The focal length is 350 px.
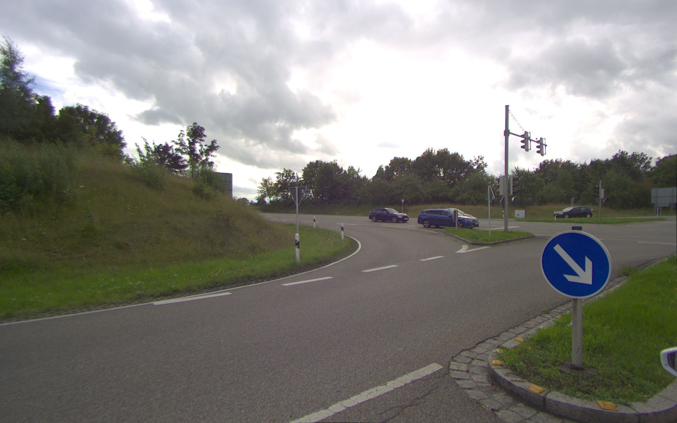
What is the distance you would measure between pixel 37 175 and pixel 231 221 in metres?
7.39

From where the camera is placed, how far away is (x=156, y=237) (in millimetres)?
12328

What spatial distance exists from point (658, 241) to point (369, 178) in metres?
55.8

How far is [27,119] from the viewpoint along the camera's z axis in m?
20.2

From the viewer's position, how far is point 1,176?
1063 centimetres

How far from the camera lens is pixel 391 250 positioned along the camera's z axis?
572 inches

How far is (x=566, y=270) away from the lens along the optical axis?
128 inches

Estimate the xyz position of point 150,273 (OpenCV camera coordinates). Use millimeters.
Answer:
(-5351, 1593, 9729)

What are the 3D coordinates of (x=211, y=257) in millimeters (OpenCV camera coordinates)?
(-4614, 1501, 12338)

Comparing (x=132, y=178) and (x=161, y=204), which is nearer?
(x=161, y=204)

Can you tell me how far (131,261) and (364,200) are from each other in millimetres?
58611

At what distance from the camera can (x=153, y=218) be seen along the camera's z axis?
13404mm

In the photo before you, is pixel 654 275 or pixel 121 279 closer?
pixel 654 275

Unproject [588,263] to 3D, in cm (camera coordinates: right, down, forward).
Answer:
(222, 43, 311)

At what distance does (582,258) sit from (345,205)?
217 feet

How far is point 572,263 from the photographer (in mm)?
3215

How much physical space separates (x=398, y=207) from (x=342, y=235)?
1611 inches

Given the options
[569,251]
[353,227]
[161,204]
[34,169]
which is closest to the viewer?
[569,251]

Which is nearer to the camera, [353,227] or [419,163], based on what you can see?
[353,227]

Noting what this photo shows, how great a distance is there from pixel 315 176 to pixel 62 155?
58448 mm

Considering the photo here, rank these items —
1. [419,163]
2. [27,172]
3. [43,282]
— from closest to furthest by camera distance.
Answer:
[43,282]
[27,172]
[419,163]

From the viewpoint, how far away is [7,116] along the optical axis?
19.3m

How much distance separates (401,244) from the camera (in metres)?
16.7
